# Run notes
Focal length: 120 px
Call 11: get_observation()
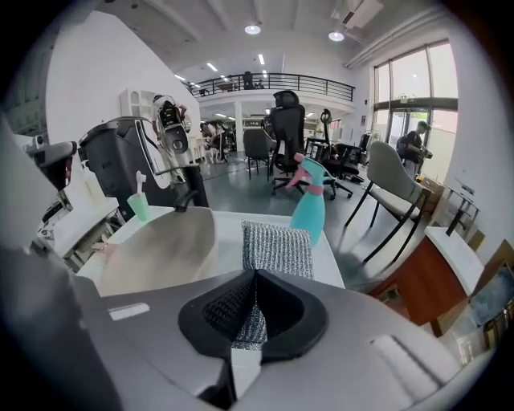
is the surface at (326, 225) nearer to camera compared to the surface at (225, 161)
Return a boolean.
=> true
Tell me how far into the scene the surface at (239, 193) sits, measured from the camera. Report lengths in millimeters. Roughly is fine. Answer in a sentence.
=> It's 1667 millimetres away.
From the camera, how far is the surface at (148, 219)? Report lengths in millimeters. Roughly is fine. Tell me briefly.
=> Approximately 371 millimetres.
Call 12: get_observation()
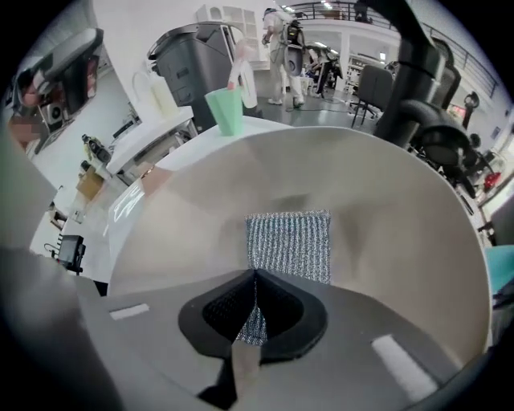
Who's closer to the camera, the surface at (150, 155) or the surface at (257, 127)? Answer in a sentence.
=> That's the surface at (257, 127).
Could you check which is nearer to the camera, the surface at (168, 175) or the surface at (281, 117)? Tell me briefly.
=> The surface at (168, 175), I think.
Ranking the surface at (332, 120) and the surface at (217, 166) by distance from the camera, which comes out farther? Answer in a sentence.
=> I think the surface at (332, 120).
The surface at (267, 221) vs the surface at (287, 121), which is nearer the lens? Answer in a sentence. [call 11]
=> Pretty sure it's the surface at (267, 221).
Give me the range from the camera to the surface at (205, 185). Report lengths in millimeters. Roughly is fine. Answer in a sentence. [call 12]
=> I'd estimate 150 millimetres.
